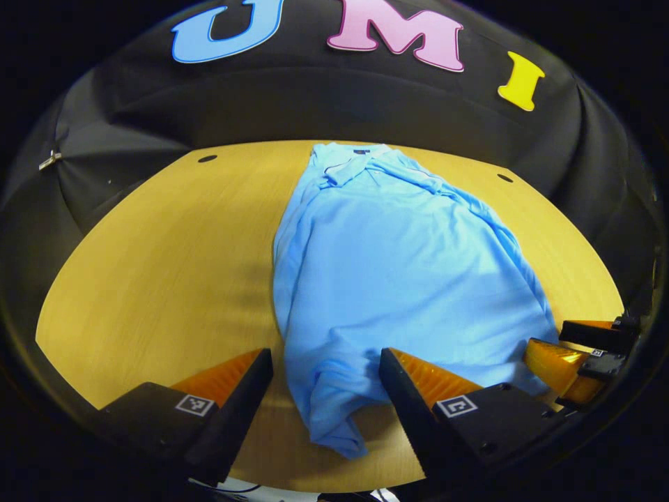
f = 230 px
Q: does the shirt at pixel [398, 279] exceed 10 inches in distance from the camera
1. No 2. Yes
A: 1.
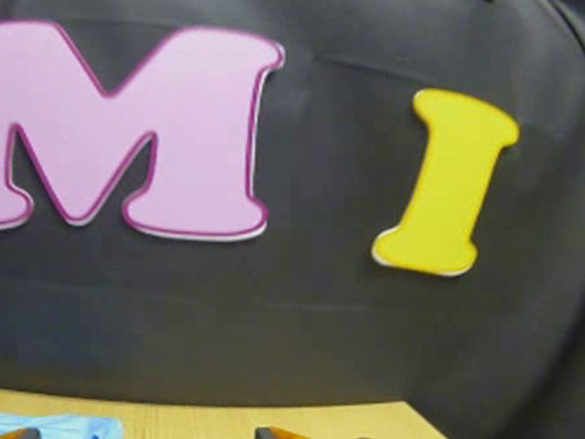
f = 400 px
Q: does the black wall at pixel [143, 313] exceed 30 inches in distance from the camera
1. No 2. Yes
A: 1.
